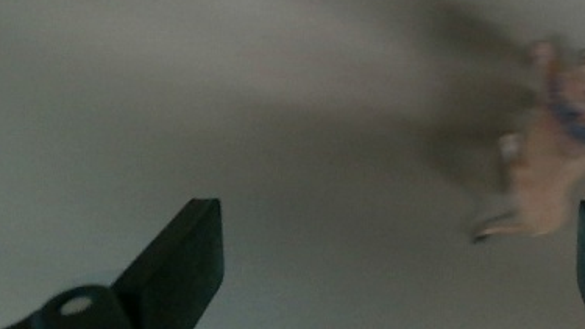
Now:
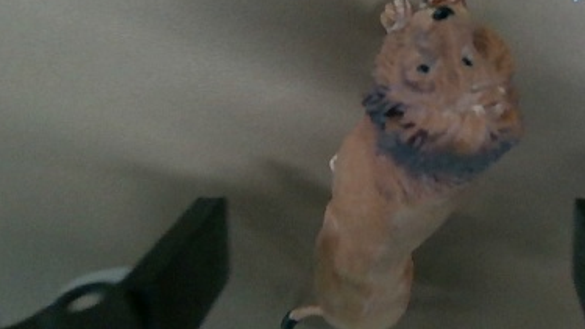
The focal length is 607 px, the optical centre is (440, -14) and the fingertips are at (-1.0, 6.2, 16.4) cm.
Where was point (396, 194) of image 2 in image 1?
[571, 154]
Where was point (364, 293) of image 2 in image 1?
[547, 208]
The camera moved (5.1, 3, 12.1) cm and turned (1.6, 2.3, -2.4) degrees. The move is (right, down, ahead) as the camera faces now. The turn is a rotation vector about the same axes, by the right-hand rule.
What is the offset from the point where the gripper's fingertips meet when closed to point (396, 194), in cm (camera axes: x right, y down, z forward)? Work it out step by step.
In image 1: (571, 154)
Lens distortion: small
With the camera's turn undone = (571, 154) rotated by (-1.6, -2.3, 2.4) degrees = (539, 176)
Shift in x = 539 - 396 = 143 px
Pixels from centre = 539 - 440 = 99 px
Depth = (focal length * move right - pixels from centre * move ahead) / shift = (607 * 5.1 - 99 * 12.1) / 143 = (3095.7 - 1197.9) / 143 = 1897.8 / 143 = 13.3 cm
Right of the camera = (x - centre x) * depth / focal length = (396 - 440) * 13.3 / 607 = -1.0 cm
Down from the camera = (y - centre y) * depth / focal length = (194 - (-14)) * 13.3 / 607 = 4.6 cm
Offset = (right, down, depth) - fingertips = (-1.0, 4.6, 13.3) - (-1.0, 6.2, 16.4) = (0.0, -1.6, -3.1) cm
Between the fingers? no
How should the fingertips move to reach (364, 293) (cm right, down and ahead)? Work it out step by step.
In image 1: (547, 208)
Lens distortion: small
With the camera's turn undone = (547, 208) rotated by (-1.6, -2.3, 2.4) degrees = (513, 230)
Shift in x = 513 - 364 = 149 px
Pixels from centre = 513 - 440 = 73 px
Depth = (focal length * move right - pixels from centre * move ahead) / shift = (607 * 5.1 - 73 * 12.1) / 149 = (3095.7 - 883.3) / 149 = 2212.4 / 149 = 14.8 cm
Right of the camera = (x - centre x) * depth / focal length = (364 - 440) * 14.8 / 607 = -1.9 cm
Down from the camera = (y - centre y) * depth / focal length = (293 - (-14)) * 14.8 / 607 = 7.5 cm
Offset = (right, down, depth) - fingertips = (-1.9, 7.5, 14.8) - (-1.0, 6.2, 16.4) = (-0.9, 1.3, -1.6) cm
Between the fingers? maybe
